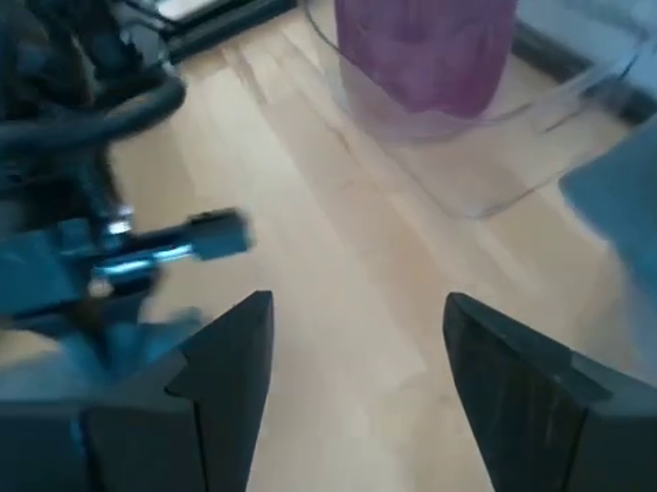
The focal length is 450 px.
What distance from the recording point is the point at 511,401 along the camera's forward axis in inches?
3.17

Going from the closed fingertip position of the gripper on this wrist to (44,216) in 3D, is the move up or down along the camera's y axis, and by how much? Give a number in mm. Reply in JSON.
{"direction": "up", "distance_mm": 30}

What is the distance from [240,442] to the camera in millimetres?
76

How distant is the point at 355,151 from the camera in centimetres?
40.5

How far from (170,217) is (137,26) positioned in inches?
11.99

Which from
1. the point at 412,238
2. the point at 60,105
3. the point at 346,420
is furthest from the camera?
the point at 412,238

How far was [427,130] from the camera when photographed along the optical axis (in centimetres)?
39.4

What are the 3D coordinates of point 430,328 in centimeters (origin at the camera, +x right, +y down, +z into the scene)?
(6.7, 5.5, 29.6)

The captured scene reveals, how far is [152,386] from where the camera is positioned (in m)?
0.062

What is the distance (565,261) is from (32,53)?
32.2 cm

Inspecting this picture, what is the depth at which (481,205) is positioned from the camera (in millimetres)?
342

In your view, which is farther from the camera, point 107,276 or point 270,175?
point 270,175

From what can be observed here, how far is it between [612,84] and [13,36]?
403 mm

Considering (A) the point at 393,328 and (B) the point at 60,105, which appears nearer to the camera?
(B) the point at 60,105

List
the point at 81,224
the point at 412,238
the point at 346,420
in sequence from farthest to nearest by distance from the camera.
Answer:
the point at 412,238
the point at 346,420
the point at 81,224

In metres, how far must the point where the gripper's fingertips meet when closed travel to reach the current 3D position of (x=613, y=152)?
0.121

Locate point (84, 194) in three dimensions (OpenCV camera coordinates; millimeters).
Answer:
(-106, -22, 191)

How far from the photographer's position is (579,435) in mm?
63

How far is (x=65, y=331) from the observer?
22.4 centimetres

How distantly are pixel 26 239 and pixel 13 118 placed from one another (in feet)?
0.166

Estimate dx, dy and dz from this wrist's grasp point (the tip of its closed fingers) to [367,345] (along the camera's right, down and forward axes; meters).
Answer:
(0.017, 0.048, 0.188)

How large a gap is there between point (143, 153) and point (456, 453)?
40.8 cm

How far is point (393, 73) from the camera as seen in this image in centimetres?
37.3

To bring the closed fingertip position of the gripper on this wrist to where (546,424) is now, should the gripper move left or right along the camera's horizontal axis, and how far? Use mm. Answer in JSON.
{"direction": "right", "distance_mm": 25}

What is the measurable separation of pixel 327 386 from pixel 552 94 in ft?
1.036

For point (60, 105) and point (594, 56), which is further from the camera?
point (594, 56)

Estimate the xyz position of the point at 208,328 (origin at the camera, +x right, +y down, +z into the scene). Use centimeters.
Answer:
(-2.2, 1.5, 8.3)
